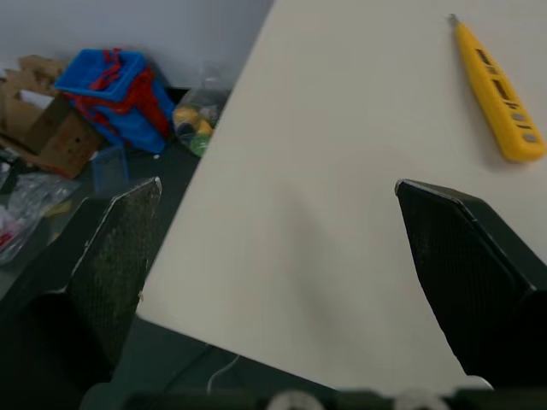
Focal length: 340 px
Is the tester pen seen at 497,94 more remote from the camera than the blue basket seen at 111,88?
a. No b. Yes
a.
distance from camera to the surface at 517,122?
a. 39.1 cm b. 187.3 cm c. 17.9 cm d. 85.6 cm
c.
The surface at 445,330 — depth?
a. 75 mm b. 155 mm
a.
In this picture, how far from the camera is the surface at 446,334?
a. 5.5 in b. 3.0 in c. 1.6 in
b.
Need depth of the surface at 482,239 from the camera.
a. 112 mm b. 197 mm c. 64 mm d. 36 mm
c.
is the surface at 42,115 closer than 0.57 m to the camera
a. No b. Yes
a.
